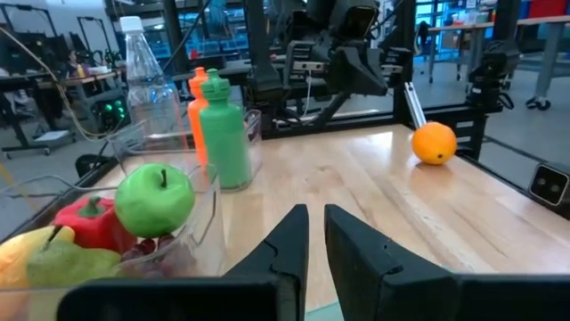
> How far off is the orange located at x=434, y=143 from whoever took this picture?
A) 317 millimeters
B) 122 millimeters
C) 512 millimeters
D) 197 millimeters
C) 512 millimeters
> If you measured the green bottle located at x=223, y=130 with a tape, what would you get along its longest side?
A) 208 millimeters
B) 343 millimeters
A) 208 millimeters
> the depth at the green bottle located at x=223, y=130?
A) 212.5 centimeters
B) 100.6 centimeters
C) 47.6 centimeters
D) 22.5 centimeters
C) 47.6 centimeters
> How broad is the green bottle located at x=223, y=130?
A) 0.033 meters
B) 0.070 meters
B) 0.070 meters
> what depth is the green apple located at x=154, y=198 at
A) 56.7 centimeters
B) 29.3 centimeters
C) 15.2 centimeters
B) 29.3 centimeters
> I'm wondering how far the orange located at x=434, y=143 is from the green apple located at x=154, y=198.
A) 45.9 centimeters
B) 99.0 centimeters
A) 45.9 centimeters
